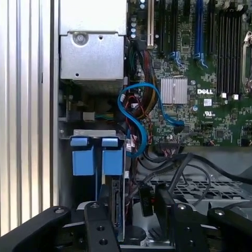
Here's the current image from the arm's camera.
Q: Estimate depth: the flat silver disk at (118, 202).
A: 22.4 cm.
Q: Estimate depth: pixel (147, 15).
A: 34.3 cm.
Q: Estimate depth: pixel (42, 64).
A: 35.6 cm.
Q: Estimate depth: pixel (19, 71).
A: 35.3 cm.
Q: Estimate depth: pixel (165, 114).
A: 35.2 cm.
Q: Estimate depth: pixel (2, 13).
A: 35.0 cm.
